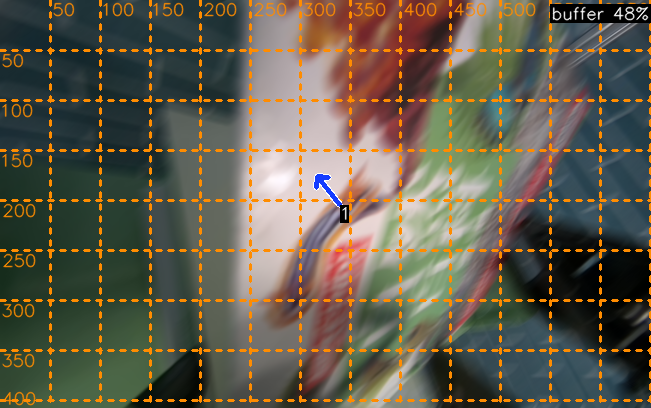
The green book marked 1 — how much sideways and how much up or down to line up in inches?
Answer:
Right 0.0in; up 2.9in.
